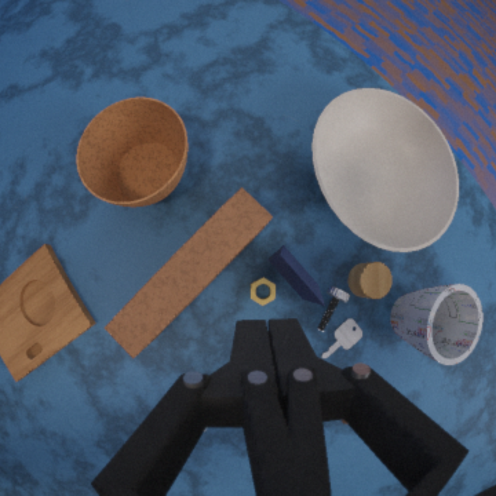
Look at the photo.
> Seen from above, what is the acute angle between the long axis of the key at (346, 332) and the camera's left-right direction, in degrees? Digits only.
40
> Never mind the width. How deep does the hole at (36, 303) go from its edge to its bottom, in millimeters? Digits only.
6
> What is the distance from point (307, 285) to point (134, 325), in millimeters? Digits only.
114
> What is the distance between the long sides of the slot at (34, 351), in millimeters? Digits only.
10
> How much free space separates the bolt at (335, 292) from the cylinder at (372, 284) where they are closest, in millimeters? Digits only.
7
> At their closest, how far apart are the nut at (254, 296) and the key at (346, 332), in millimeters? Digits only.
61
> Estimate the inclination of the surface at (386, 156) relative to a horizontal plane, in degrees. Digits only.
1
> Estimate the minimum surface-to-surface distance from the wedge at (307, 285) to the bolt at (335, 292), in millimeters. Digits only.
8
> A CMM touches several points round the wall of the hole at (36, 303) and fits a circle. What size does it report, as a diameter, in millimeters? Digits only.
42
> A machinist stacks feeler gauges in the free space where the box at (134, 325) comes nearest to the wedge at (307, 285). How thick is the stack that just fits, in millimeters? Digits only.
20
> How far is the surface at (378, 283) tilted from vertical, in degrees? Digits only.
90
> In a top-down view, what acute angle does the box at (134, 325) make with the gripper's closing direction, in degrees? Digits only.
45
